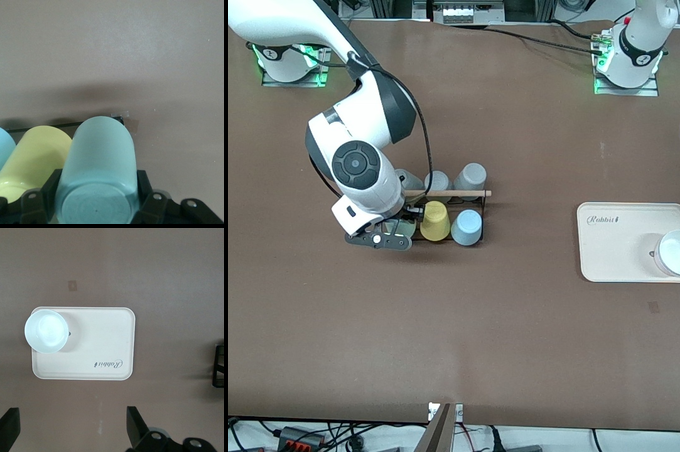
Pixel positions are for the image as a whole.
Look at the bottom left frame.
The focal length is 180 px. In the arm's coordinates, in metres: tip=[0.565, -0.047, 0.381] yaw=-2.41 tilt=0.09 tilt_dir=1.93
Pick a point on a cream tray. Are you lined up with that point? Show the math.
Cream tray: at (107, 344)
Going straight down, the gripper lands at: (86, 340)
Error right in the picture ≈ 0.064 m
Error up in the picture ≈ -0.016 m
Picture right, in the arm's axes = (cos(yaw), sin(yaw)) = (cos(-2.41), sin(-2.41)) = (-0.744, -0.668)
Picture up, in the arm's axes = (-sin(yaw), cos(yaw)) = (0.668, -0.744)
Move = error right × picture right + error up × picture up = 0.064 × (-0.744, -0.668) + (-0.016) × (0.668, -0.744) = (-0.058, -0.031) m
New position = tip + move = (0.565, -0.047) + (-0.058, -0.031) = (0.507, -0.078) m
Length of the move = √((-0.058)² + (-0.031)²) = 0.066 m
Lined up (within 0.02 m)? 0.066 ≥ 0.02, so no
